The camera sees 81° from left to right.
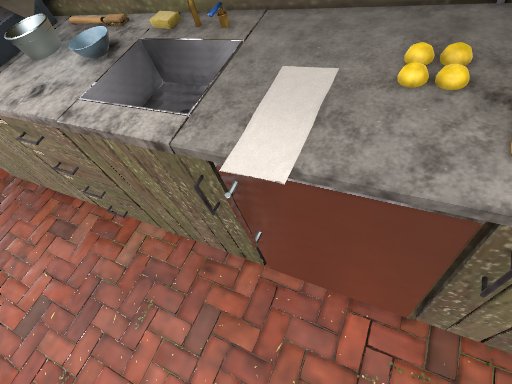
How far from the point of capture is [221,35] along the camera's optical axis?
3.176 feet

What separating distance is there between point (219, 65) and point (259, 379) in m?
1.202

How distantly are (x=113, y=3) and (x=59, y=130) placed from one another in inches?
24.98

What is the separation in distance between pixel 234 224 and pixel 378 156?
23.85 inches

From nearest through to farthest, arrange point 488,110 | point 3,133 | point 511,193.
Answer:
point 511,193
point 488,110
point 3,133

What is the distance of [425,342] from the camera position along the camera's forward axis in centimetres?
113.2

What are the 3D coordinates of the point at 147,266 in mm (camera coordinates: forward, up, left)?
(1598, -398, 580)

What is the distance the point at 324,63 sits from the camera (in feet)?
2.497

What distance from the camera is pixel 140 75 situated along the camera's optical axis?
3.705 feet

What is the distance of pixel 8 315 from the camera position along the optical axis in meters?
1.623

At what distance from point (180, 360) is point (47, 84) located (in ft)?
3.955

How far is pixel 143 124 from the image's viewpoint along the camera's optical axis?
0.792 metres

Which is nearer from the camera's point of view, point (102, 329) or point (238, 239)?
point (238, 239)

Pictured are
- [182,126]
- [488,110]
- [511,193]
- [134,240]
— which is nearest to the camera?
[511,193]

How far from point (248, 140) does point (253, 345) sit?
965 mm

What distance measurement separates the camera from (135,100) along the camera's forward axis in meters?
1.134

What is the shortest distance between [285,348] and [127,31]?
1.410 m

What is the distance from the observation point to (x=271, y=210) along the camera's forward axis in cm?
81.3

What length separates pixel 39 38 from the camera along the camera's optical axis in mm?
1140

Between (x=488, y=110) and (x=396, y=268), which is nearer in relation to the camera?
(x=488, y=110)

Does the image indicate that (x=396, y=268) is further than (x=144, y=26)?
No

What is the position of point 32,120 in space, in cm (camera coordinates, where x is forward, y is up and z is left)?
(98.2, 23.5, 73.4)

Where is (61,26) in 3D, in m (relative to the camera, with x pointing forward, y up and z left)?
(1.359, 0.753, 0.884)
